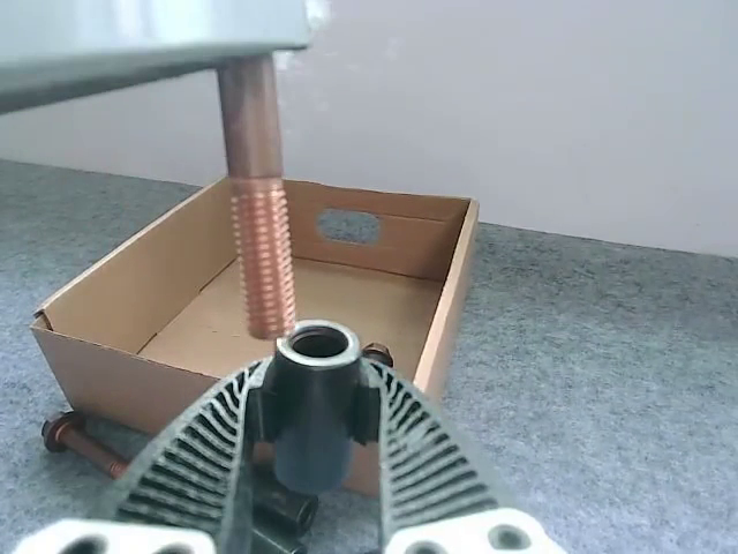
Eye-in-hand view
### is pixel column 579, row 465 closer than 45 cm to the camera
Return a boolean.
true

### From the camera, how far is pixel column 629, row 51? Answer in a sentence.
The range from the camera to pixel column 629, row 51 is 35.4 cm.

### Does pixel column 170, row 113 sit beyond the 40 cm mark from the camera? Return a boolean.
true

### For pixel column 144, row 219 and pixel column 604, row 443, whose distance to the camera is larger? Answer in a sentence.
Comparing how far pixel column 144, row 219 and pixel column 604, row 443 are from the camera, the farther is pixel column 144, row 219.

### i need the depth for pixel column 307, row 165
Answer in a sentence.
The camera sees pixel column 307, row 165 at a depth of 48.3 cm.

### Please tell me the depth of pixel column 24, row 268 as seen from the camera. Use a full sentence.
The distance between the camera and pixel column 24, row 268 comes out to 41.3 cm.

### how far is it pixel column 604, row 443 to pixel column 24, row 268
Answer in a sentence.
As the crow flies, pixel column 604, row 443 to pixel column 24, row 268 is 42.1 cm.

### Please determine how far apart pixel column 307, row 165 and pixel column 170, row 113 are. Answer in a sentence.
The straight-line distance between pixel column 307, row 165 and pixel column 170, row 113 is 14.5 cm.

